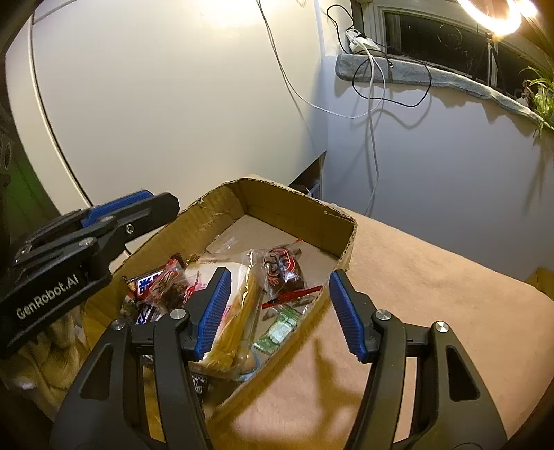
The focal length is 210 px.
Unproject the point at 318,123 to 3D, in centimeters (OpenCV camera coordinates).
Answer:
(11.7, -27.7, 57.0)

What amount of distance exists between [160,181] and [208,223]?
0.102 meters

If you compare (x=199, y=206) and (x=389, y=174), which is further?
(x=389, y=174)

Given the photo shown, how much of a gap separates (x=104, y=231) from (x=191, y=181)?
0.261m

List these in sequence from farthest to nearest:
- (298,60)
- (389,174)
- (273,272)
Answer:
(389,174)
(298,60)
(273,272)

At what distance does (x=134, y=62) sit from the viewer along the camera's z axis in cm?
16.2

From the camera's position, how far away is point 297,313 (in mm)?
182

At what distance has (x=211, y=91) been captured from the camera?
0.903 ft

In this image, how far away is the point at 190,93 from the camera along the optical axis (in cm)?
25.0

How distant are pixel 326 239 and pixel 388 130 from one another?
0.462 metres

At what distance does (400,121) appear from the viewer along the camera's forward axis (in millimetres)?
461

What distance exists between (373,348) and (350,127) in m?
0.627

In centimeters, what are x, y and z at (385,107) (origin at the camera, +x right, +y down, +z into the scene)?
(28.6, -29.7, 46.3)

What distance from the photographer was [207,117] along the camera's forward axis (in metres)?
0.292

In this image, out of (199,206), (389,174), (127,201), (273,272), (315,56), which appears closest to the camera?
(127,201)

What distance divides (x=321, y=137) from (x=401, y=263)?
0.503 metres

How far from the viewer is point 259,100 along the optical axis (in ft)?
1.196

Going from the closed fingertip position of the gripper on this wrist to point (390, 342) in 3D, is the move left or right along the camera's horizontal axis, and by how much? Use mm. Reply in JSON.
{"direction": "right", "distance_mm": 38}

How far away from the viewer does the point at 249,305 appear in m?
0.163

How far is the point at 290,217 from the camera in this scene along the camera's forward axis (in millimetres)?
241

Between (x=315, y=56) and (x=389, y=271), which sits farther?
(x=315, y=56)

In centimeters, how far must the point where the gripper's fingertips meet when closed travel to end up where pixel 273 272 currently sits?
5.2

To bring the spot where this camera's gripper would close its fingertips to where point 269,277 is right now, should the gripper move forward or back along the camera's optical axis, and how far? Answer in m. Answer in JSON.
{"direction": "forward", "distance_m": 0.051}

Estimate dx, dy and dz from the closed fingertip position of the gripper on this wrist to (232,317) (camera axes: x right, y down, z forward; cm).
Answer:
(-3.5, 3.7, 1.6)

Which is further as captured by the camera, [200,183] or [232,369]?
[200,183]

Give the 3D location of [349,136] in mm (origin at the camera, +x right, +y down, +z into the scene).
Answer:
(217, -249, 593)

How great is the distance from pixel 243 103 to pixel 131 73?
0.208 meters
